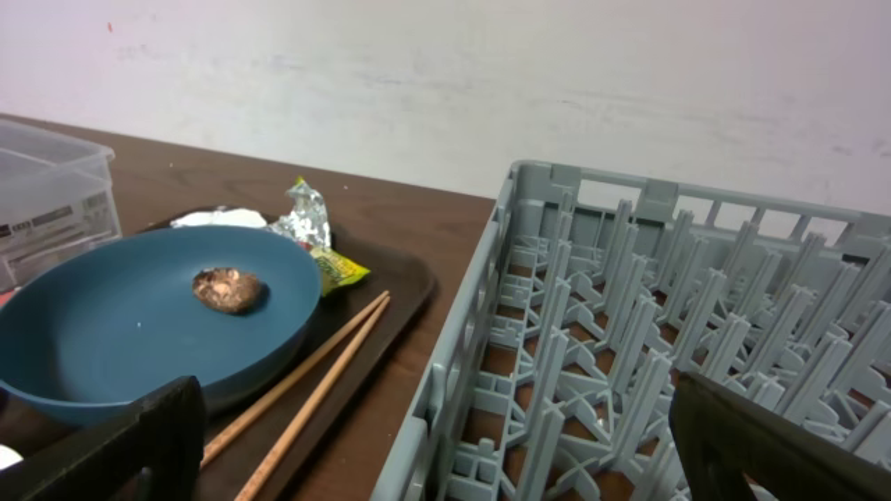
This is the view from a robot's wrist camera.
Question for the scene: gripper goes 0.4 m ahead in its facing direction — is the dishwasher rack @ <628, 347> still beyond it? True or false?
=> false
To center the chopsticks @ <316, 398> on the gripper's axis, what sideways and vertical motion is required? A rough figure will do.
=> The gripper should go 0.08 m to the left and 0.14 m down.
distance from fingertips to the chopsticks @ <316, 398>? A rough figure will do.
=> 0.23 m.
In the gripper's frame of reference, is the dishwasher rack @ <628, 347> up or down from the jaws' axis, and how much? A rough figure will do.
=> Move 0.11 m down.
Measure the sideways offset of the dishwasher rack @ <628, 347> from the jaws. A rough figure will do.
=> Around 0.12 m to the right.
